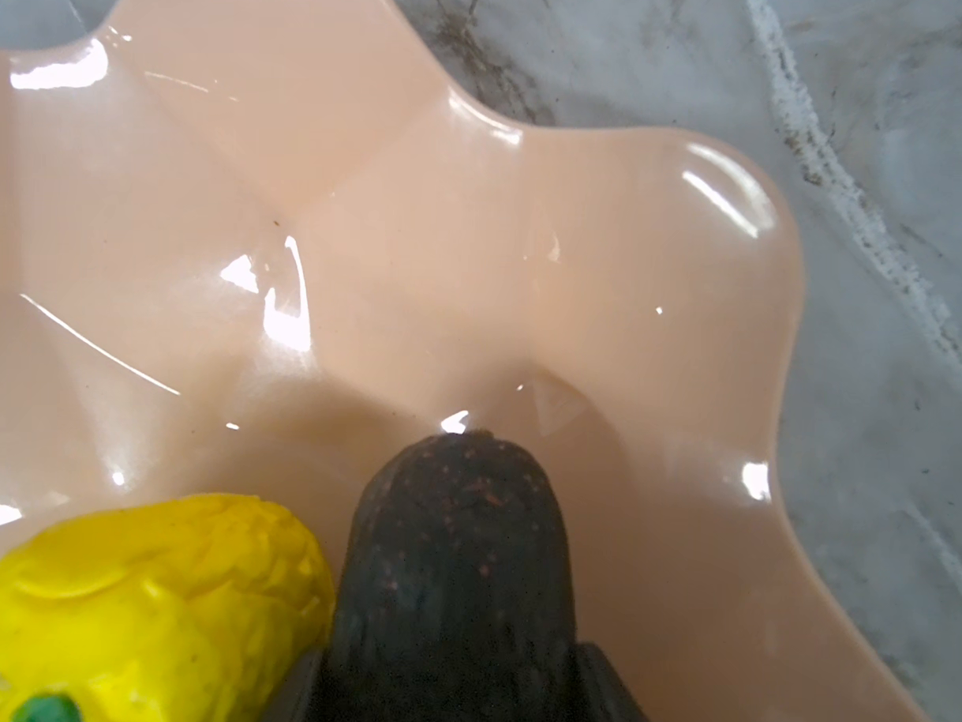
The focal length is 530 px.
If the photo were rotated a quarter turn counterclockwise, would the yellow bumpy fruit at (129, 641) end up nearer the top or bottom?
bottom
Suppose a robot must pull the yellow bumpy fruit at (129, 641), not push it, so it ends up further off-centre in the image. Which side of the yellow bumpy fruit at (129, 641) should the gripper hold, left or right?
left
